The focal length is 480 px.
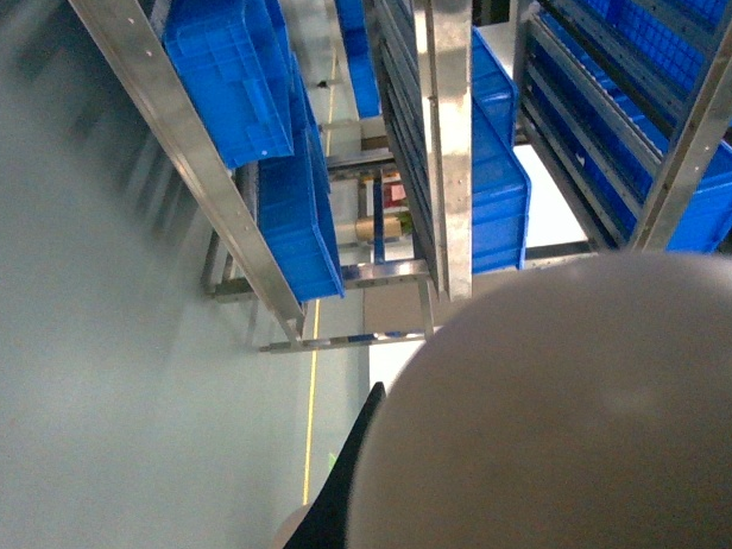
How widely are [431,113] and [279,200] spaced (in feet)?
1.90

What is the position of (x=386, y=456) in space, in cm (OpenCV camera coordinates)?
(0.3, 2.9, 7.5)

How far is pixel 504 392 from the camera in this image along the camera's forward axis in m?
0.07

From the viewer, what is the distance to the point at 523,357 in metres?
0.07

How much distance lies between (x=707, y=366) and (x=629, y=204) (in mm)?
1425

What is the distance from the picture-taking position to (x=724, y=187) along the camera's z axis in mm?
1134

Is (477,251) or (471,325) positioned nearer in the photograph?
(471,325)

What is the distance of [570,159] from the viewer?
1.62 m

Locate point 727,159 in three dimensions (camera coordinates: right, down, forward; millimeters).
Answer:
(892, -284, 1152)

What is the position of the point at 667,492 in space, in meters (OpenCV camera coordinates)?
(0.036, 0.026, 0.055)

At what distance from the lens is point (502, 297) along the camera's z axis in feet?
0.27

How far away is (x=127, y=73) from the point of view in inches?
34.10

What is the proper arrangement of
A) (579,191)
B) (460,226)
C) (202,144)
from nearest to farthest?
(202,144)
(460,226)
(579,191)

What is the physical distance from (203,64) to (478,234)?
2.495 feet

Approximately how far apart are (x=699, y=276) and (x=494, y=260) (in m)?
1.34

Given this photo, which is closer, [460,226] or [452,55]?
[452,55]

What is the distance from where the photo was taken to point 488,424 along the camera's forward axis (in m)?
0.07

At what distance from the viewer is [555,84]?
1.64 m

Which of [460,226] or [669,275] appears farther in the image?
[460,226]

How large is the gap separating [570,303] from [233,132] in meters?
1.08

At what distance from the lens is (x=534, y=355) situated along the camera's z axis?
70 millimetres

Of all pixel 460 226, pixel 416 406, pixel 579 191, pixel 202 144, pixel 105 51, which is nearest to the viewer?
pixel 416 406

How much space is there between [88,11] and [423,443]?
0.96 metres
